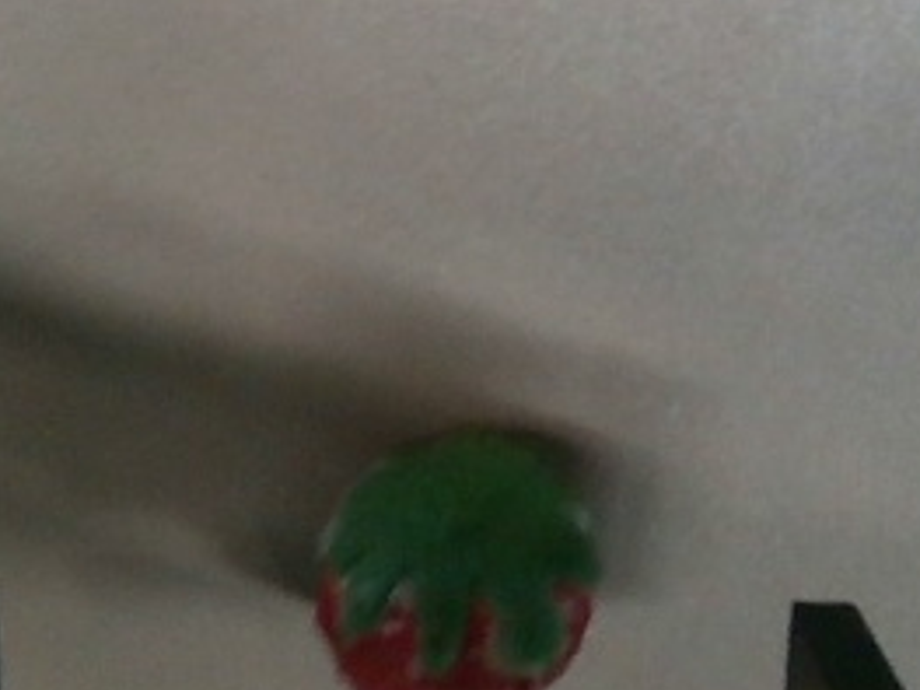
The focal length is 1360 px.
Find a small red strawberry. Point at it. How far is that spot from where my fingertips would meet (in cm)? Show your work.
Where the fingertips would meet: pixel (394, 678), depth ≈ 16.4 cm
Small red strawberry: pixel (456, 551), depth ≈ 14.3 cm
Ahead = object depth - fingertip depth = 14.3 - 16.4 = -2.1 cm
Right of the fingertips ≈ 0.8 cm
Down from the fingertips ≈ -2.1 cm
Distance = √(ahead² + right² + down²) = √((-2.1)² + 0.8² + (-2.1)²) = 3.1 cm
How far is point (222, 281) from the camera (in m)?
0.152
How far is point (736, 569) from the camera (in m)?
0.173
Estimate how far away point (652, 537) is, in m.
0.170
